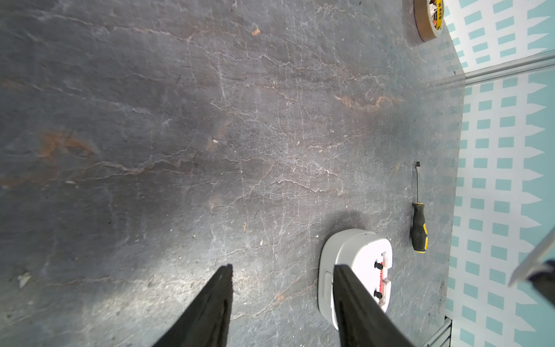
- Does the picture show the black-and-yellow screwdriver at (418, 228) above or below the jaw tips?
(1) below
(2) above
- 2
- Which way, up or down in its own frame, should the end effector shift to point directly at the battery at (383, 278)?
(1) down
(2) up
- 1
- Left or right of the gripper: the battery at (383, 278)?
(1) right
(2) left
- 1
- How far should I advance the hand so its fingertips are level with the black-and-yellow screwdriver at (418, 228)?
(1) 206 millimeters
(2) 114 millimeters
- 1
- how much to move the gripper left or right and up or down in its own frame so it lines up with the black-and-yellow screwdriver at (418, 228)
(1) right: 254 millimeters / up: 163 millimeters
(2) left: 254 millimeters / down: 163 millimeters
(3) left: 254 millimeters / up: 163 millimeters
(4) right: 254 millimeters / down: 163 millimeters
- 4
